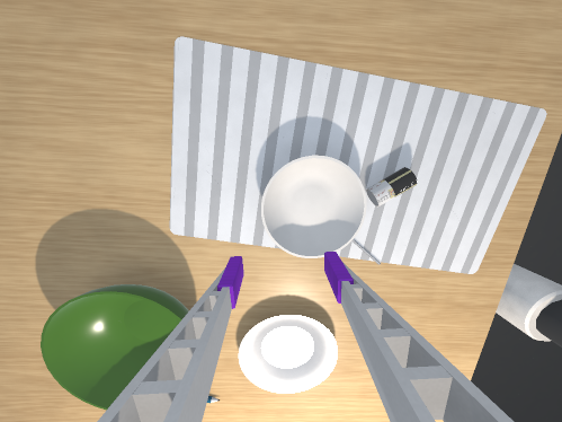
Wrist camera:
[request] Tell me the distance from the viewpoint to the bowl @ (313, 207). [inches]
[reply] About 10.7 inches
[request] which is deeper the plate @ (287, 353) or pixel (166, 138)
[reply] The plate @ (287, 353)
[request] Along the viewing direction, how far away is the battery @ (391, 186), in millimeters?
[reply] About 246 millimeters
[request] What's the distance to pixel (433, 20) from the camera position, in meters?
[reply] About 0.228 meters
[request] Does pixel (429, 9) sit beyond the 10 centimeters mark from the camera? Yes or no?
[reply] Yes
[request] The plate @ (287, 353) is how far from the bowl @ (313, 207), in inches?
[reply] About 9.4 inches
